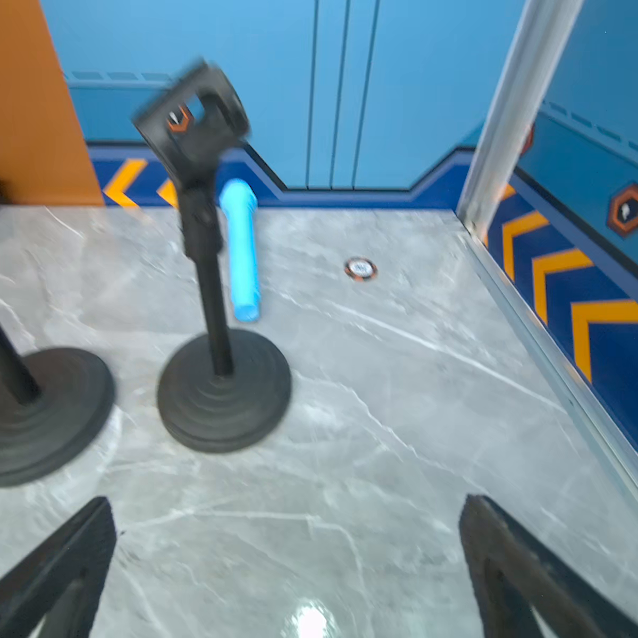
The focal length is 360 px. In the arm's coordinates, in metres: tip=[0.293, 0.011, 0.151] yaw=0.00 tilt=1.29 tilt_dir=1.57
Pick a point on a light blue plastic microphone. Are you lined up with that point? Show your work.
Light blue plastic microphone: pixel (238, 202)
Going straight down, the gripper lands at: (284, 626)
Gap right in the picture ≈ -0.070 m
Gap up in the picture ≈ 0.397 m
Picture right, in the arm's axes = (cos(yaw), sin(yaw)) = (cos(0.00), sin(0.00)) = (1.000, 0.000)
Picture up, in the arm's axes = (-sin(yaw), cos(yaw)) = (0.000, 1.000)
Move = gap right × picture right + gap up × picture up = -0.070 × (1.000, 0.000) + 0.397 × (0.000, 1.000) = (-0.070, 0.397) m
Target = tip + move = (0.293, 0.011) + (-0.070, 0.397) = (0.223, 0.408) m
Length of the move = √((-0.070)² + 0.397²) = 0.403 m
Lined up (within 0.02 m)? 0.403 ≥ 0.02, so no
